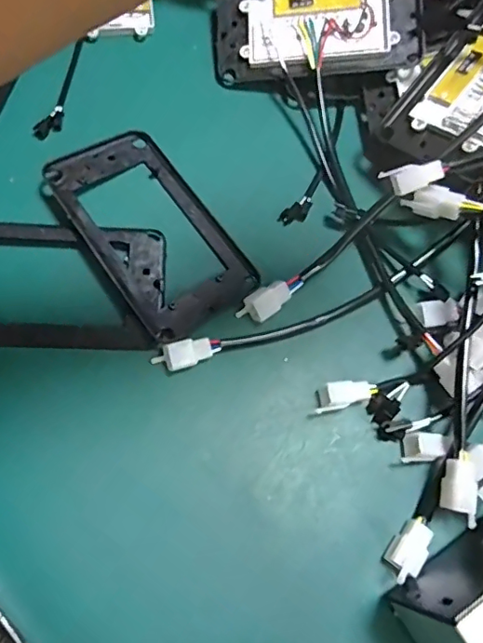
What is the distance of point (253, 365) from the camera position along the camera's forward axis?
1.153 ft

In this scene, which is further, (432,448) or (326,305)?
(326,305)

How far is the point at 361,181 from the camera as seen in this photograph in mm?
414

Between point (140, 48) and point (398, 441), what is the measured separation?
1.192 feet

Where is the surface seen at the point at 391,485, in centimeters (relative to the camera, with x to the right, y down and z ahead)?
(9.4, 10.4, 33.8)

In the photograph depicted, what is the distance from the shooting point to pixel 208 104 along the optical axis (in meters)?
0.429

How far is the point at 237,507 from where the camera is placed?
32.3 cm

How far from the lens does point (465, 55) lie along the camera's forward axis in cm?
39.0

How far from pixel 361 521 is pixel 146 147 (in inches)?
11.91

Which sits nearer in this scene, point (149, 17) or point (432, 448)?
point (432, 448)

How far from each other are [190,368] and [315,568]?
0.467ft

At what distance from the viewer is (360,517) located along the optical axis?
1.078ft

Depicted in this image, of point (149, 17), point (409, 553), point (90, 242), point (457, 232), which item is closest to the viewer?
point (409, 553)

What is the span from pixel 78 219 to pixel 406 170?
220mm

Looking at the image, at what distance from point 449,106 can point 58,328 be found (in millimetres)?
311

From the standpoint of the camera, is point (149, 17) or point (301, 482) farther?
point (149, 17)

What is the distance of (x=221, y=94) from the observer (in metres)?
0.432

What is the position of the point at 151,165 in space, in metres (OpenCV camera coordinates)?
(-0.068, -0.117, 0.396)

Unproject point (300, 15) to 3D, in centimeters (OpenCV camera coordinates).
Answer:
(4.6, -24.3, 43.0)

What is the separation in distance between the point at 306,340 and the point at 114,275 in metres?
0.137

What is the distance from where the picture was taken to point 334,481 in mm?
335

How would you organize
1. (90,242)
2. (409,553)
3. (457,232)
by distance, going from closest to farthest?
(409,553) → (90,242) → (457,232)

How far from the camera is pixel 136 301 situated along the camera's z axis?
347 mm
